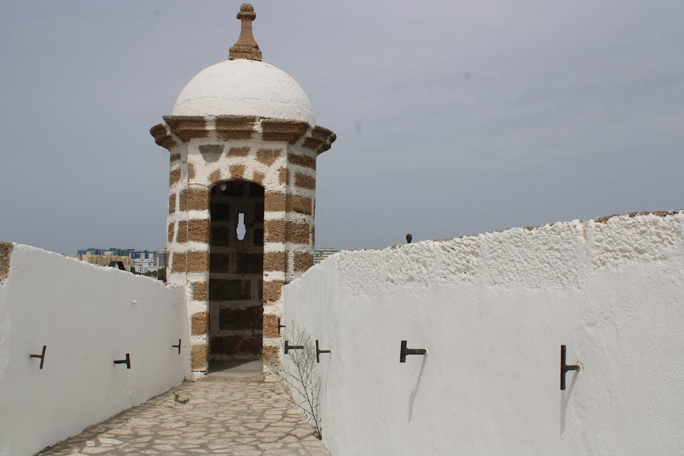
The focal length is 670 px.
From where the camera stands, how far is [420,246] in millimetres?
3304

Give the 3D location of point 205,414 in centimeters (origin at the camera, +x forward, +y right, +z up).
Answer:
(664, -135, -183)

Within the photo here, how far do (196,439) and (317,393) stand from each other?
42.0 inches

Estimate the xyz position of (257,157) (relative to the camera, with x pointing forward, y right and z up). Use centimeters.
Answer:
(910, -115, 96)

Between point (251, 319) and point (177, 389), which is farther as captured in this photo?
point (251, 319)

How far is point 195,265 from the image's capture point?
29.5ft

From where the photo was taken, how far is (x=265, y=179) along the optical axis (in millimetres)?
9099

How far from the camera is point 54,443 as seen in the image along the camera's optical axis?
5.18 meters

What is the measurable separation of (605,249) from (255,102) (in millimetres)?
7709

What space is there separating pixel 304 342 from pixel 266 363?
2407mm

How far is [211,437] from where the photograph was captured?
18.5 ft

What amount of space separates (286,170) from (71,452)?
492 centimetres

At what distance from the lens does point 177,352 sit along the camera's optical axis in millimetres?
8539

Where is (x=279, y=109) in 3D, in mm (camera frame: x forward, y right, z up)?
(9288, -866, 1638)

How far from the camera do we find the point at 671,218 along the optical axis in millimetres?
1747

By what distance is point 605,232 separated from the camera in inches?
78.4

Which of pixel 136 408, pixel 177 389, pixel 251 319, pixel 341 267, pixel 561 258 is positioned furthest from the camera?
pixel 251 319

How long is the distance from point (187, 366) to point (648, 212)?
780 cm

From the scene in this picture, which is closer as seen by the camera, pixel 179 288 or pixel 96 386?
pixel 96 386

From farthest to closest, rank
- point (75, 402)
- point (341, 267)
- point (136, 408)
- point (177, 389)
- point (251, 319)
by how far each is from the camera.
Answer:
point (251, 319) → point (177, 389) → point (136, 408) → point (75, 402) → point (341, 267)

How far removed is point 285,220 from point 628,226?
7.37 m

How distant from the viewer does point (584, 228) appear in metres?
2.10

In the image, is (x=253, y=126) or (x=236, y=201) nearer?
(x=253, y=126)
